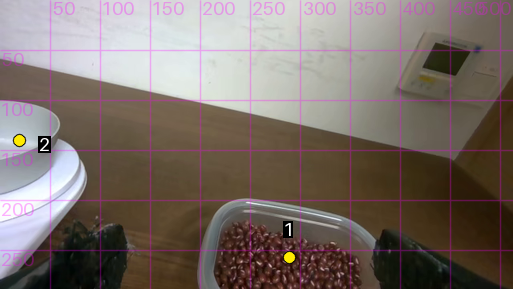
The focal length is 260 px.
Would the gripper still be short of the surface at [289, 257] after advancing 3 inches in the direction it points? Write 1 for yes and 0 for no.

1

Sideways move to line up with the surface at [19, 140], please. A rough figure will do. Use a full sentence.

Laterally, the surface at [19, 140] lies away from the gripper tips by 11 inches left.

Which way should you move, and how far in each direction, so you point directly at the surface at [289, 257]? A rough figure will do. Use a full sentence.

Depth aside, aligning with the surface at [289, 257] needs a move of 1 inch right and 5 inches down.

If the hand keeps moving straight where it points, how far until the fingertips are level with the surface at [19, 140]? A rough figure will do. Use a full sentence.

In the pointing direction, the distance still to close between the jaws and the surface at [19, 140] is 8 inches.

